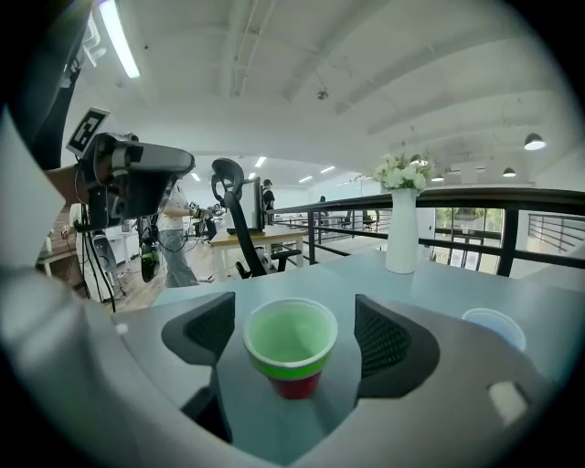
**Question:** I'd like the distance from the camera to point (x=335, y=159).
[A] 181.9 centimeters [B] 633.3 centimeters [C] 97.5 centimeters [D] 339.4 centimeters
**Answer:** D

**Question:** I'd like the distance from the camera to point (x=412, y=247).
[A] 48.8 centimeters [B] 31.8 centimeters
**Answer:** B

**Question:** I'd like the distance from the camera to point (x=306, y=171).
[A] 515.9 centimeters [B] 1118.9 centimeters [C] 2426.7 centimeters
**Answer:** A

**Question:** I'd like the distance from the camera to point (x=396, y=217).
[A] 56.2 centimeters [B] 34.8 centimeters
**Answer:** B

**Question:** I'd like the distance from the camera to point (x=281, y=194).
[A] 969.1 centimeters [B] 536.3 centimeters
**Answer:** B

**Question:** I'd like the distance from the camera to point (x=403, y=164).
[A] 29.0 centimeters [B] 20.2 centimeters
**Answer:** A

